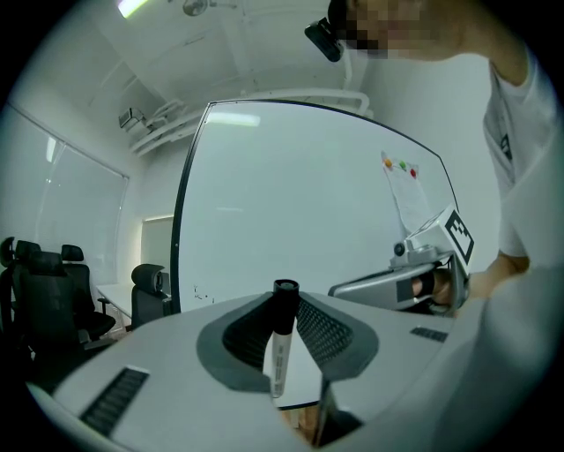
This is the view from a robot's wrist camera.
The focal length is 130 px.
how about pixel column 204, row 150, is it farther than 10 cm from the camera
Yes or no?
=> Yes.
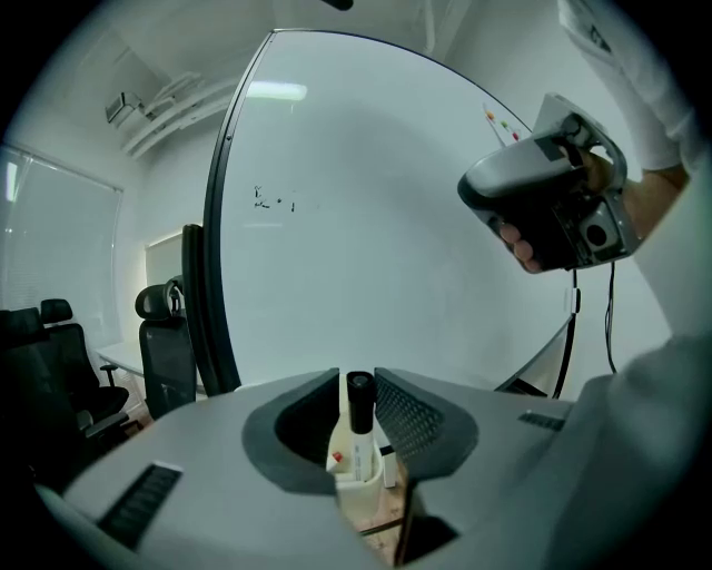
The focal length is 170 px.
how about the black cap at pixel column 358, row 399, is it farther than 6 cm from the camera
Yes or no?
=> Yes.
